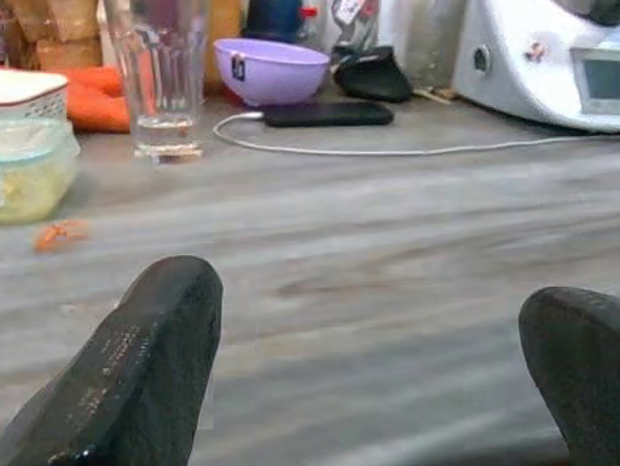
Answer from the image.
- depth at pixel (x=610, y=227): 369 mm.
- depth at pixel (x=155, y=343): 71 mm.
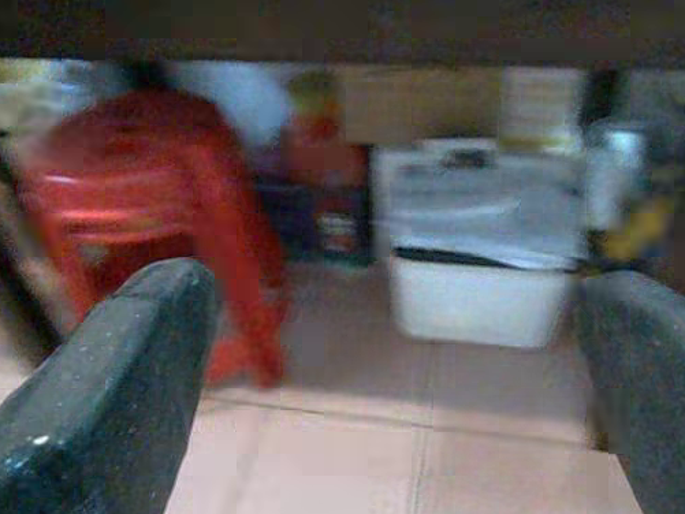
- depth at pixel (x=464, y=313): 978 mm.
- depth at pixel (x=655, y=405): 75 mm.
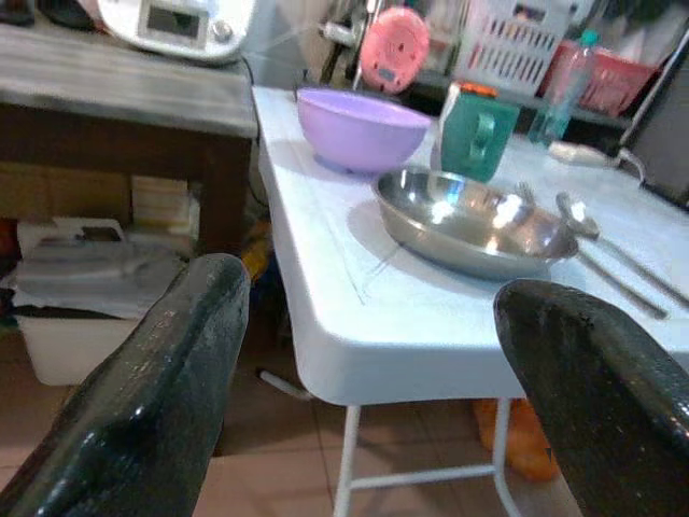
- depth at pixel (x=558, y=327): 79 mm.
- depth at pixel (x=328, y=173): 445 mm.
